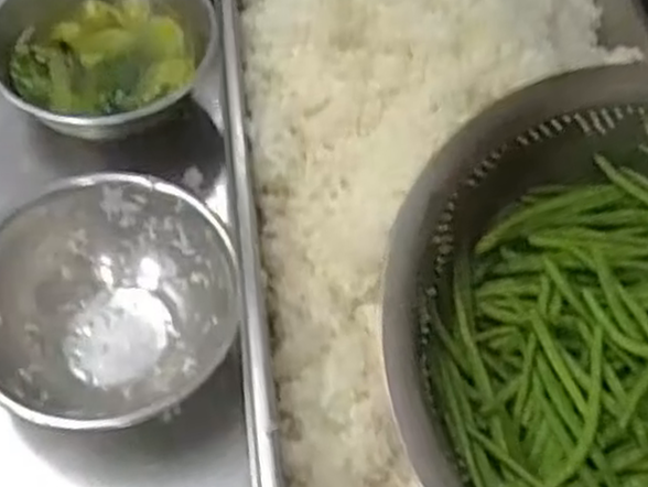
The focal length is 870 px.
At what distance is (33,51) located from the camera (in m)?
0.674

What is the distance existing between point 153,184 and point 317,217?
114mm

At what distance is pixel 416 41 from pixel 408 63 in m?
0.016

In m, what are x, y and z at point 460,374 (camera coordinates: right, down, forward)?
(0.071, 0.068, 0.453)

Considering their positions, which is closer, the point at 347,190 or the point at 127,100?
the point at 347,190

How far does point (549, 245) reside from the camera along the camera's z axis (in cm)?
47.5

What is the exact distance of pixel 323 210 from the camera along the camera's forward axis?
0.573 meters

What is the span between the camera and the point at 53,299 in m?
0.591

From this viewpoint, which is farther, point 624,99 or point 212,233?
point 212,233

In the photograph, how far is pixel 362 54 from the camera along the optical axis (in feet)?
2.013

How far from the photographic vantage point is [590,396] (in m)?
0.433

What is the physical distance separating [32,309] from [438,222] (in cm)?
30.0

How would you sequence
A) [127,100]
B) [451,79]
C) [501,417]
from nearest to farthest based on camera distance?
[501,417] → [451,79] → [127,100]

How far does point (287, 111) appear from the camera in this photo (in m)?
0.621

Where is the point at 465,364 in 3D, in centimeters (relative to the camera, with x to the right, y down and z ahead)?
(7.4, 6.3, 45.4)

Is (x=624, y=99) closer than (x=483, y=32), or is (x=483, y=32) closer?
(x=624, y=99)

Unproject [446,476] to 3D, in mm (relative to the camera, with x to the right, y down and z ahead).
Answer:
(54, 103, 379)

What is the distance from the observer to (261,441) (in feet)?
1.516

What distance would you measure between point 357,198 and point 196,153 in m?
0.180

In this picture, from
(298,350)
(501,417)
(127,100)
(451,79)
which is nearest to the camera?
(501,417)

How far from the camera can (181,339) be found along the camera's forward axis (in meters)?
0.591

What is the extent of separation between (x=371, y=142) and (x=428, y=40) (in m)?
0.083

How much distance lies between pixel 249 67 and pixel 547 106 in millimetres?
257
